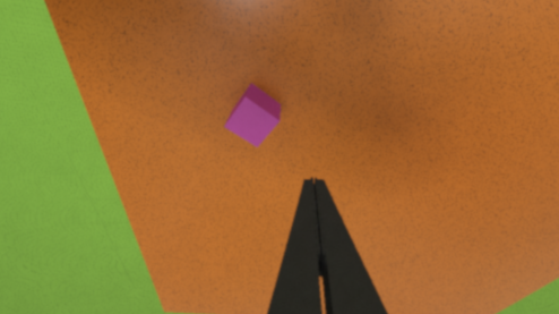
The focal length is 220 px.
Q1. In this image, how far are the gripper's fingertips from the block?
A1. 0.102 meters

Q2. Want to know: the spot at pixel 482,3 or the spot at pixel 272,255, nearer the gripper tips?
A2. The spot at pixel 482,3

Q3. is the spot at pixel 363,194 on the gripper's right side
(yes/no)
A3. Yes

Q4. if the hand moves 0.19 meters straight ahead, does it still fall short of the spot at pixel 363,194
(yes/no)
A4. No

